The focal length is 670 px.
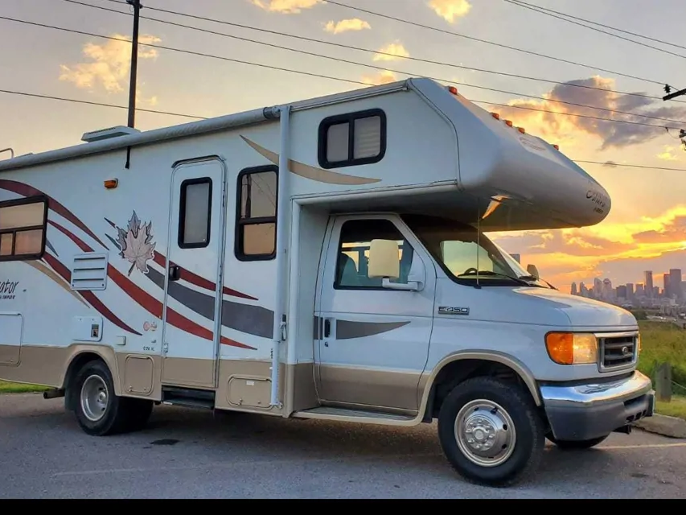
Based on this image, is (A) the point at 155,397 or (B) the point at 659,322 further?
(B) the point at 659,322

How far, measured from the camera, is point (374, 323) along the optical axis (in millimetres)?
6061

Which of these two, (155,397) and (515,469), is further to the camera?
(155,397)

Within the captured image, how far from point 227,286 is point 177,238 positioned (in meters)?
0.93

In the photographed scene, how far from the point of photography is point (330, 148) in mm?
6261

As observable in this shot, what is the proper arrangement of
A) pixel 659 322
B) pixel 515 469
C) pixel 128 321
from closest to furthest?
pixel 515 469, pixel 128 321, pixel 659 322

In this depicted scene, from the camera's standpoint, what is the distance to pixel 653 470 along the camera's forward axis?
6140mm

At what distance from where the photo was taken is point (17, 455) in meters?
6.73

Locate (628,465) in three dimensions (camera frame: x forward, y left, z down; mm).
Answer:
(6302, -2677, 1950)

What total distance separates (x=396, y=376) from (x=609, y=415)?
174 cm

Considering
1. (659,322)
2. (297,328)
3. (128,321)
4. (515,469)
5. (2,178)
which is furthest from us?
(659,322)

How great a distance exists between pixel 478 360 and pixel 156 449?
11.7 feet

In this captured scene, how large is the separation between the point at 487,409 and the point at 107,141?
5.36 meters

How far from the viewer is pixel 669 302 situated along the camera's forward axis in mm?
19891

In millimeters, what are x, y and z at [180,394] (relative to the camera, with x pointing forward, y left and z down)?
(6956, 1701, 1436)

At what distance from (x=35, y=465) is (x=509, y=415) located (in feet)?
14.4

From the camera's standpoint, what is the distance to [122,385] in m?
7.35

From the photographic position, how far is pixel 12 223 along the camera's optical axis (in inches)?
346

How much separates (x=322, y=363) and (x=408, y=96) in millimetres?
2581

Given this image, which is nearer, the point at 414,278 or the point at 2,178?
the point at 414,278

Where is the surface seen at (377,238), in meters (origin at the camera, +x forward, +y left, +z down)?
(6.19, -0.32, -0.18)

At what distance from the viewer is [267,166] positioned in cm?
659

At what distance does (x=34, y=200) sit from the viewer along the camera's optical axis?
8564 millimetres
